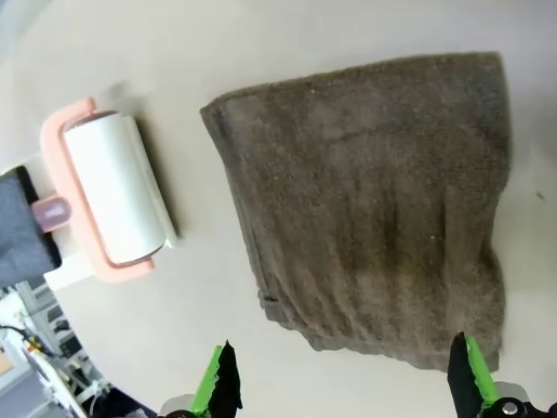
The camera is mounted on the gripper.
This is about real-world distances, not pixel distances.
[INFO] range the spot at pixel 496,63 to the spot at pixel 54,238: 302 millimetres
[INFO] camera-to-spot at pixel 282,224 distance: 225 millimetres
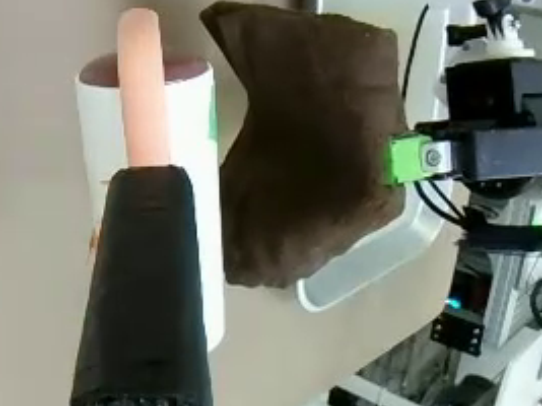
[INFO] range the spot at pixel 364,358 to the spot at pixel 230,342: 278 millimetres
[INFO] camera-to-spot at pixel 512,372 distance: 2068 millimetres
